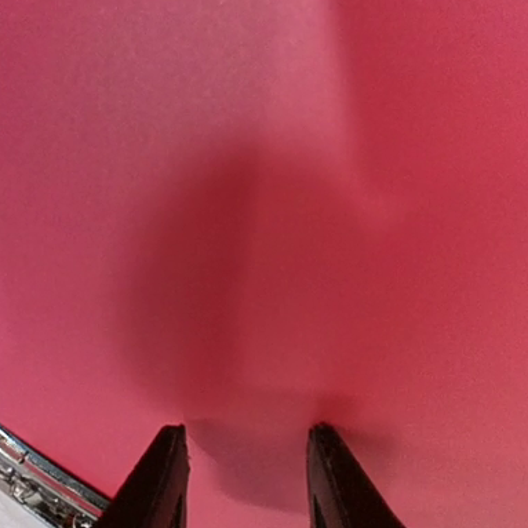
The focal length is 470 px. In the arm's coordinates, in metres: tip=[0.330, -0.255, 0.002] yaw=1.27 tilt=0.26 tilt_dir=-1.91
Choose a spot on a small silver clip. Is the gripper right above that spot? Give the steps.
Small silver clip: at (33, 480)
Where the gripper would land: (248, 444)
Gap right in the image ~ -0.075 m
Gap up in the image ~ -0.056 m
Image right, in the arm's axes = (cos(yaw), sin(yaw)) = (cos(1.27), sin(1.27)) = (0.296, 0.955)
Image up, in the arm's axes = (-sin(yaw), cos(yaw)) = (-0.955, 0.296)
Move = gap right * image right + gap up * image up = -0.075 * (0.296, 0.955) + (-0.056) * (-0.955, 0.296) = (0.031, -0.088) m
New position = tip + move = (0.330, -0.255) + (0.031, -0.088) = (0.361, -0.343) m
Length of the move = sqrt(0.031**2 + (-0.088)**2) = 0.093 m
Lined up (within 0.02 m)? 0.093 >= 0.02, so no
